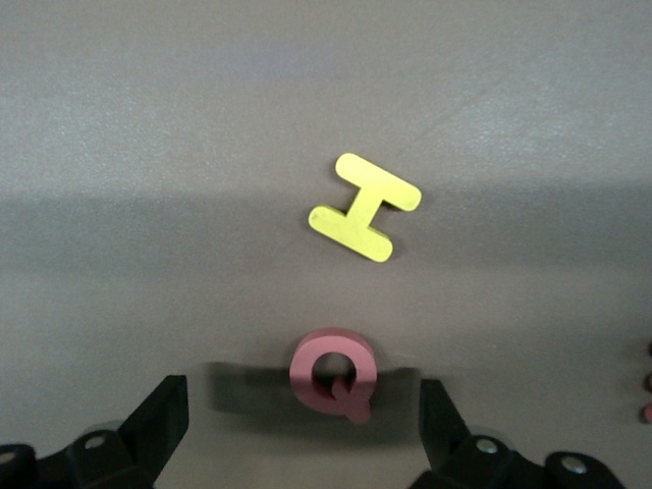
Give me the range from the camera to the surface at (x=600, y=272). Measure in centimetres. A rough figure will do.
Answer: 14
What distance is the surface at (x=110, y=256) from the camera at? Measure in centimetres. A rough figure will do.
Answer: 15
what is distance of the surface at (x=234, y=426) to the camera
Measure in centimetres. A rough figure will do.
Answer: 16
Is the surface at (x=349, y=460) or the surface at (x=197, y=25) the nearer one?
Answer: surface at (x=197, y=25)
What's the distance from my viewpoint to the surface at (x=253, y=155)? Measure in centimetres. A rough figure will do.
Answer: 14
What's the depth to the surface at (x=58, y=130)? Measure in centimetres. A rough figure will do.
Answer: 14
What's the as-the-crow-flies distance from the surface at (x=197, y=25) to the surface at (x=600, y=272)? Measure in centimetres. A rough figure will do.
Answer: 17
